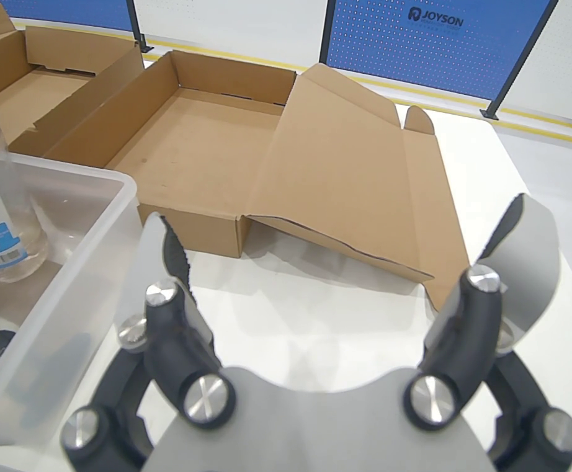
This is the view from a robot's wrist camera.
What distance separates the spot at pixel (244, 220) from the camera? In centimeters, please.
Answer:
30.5
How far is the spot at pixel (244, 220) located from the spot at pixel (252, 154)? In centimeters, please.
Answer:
15.7
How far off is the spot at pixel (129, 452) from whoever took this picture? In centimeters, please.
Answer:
7.3
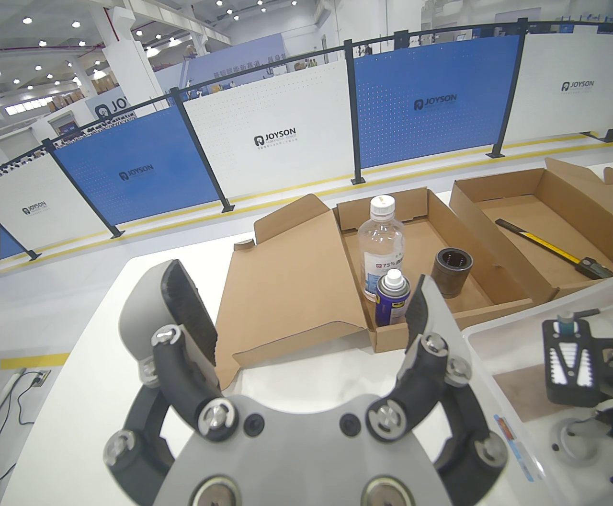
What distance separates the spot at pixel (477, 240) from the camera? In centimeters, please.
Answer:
37.2
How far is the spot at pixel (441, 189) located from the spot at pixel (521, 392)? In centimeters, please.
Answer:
208.7
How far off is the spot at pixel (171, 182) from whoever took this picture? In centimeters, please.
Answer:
235.2
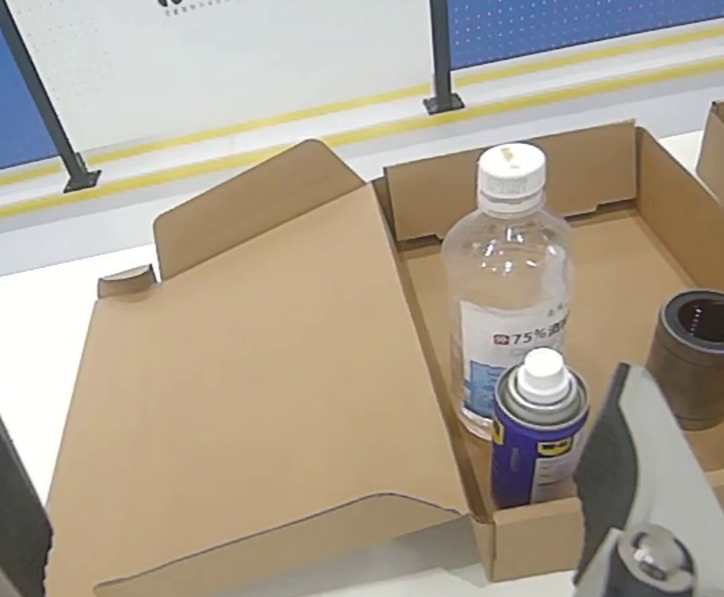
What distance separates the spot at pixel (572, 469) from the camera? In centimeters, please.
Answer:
33.0
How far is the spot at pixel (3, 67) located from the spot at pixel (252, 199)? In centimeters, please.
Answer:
218.1
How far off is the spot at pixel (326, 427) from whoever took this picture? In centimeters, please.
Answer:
36.8
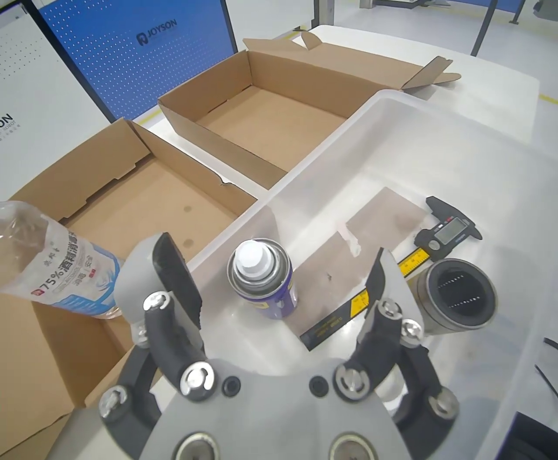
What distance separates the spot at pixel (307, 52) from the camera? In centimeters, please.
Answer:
43.4
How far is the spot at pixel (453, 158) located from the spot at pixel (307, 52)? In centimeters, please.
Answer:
40.8
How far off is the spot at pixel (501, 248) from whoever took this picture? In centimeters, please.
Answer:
21.7
